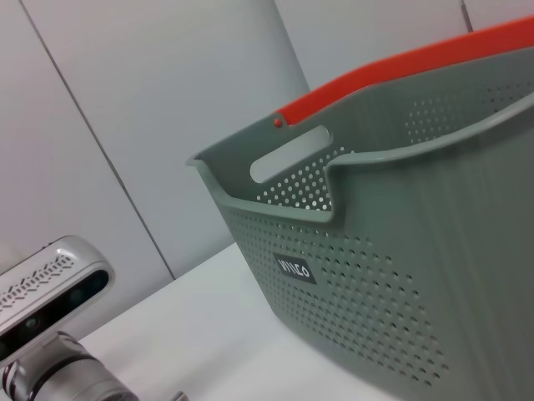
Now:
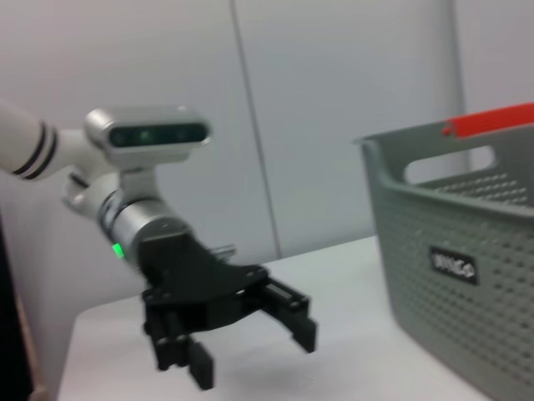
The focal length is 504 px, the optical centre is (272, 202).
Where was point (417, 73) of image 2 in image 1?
[252, 61]
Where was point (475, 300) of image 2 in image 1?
[319, 296]
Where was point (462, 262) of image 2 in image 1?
[298, 266]
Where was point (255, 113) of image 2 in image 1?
[100, 143]
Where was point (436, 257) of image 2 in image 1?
[281, 263]
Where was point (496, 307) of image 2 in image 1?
[334, 300]
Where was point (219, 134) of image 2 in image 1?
[68, 175]
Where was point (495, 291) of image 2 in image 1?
[328, 286]
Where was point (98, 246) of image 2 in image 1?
out of view
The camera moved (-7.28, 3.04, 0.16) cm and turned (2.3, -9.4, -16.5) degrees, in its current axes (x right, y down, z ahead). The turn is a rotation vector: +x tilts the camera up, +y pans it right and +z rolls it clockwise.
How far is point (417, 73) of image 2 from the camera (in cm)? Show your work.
Match in image 1: (252, 61)
Lens distortion: small
Without the rotation = (252, 61) rotated by (-2.3, 9.4, 16.5) degrees = (372, 93)
Disparity in x = 372 - 417 = -45 px
Pixels from centre = 372 - 272 = 100 px
Depth = (focal length × move right - pixels from centre × move ahead) / disparity = (504 × (-7.28) - 100 × 0.16) / (-45) = (-3669.12 - 16) / (-45) = -3685.12 / (-45) = 81.9 cm
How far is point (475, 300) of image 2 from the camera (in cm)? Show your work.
Match in image 1: (319, 296)
Lens distortion: small
Without the rotation = (319, 296) rotated by (-2.3, 9.4, 16.5) degrees = (371, 341)
Disparity in x = 371 - 475 = -104 px
Pixels from centre = 371 - 272 = 99 px
Depth = (focal length × move right - pixels from centre × move ahead) / disparity = (504 × (-7.28) - 99 × 0.16) / (-104) = (-3669.12 - 15.84) / (-104) = -3684.96 / (-104) = 35.4 cm
